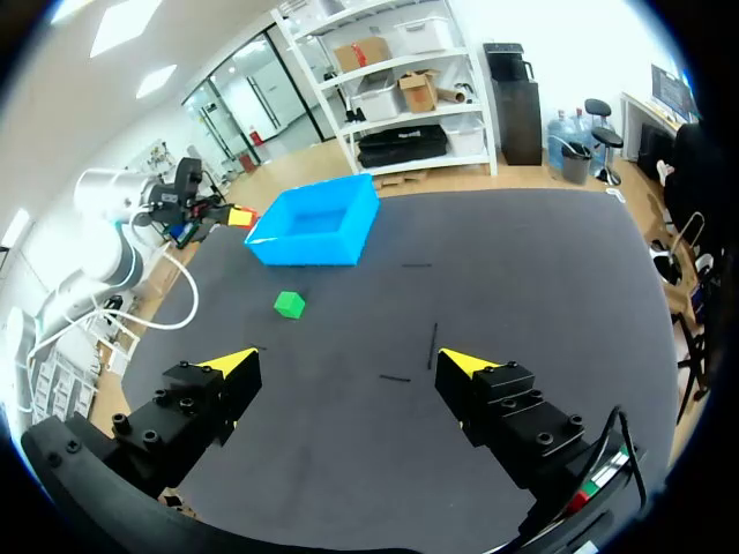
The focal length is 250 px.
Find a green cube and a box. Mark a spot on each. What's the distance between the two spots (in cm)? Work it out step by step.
Green cube: at (290, 302), depth ~ 35.2 cm
Box: at (316, 222), depth ~ 51.9 cm
Offset in the image plane ~ 15.2 cm
Depth offset = 51.9 - 35.2 = 16.7 cm
Distance = sqrt(offset in the image plane**2 + depth offset**2) = sqrt(15.2**2 + 16.7**2) = 22.6 cm
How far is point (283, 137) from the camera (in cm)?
365.4
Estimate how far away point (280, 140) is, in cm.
368.9
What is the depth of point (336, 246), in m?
0.361
